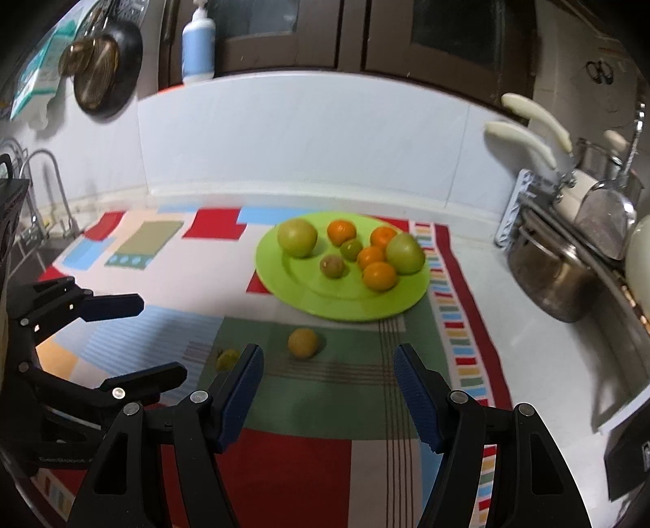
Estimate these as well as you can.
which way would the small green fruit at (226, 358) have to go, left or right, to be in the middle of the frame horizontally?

right

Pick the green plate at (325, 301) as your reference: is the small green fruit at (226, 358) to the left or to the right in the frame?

left

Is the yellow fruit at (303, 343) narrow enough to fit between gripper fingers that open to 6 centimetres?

yes

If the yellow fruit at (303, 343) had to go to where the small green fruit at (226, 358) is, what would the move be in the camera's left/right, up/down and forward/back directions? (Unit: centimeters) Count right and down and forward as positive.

-6.0, 0.9, -2.3

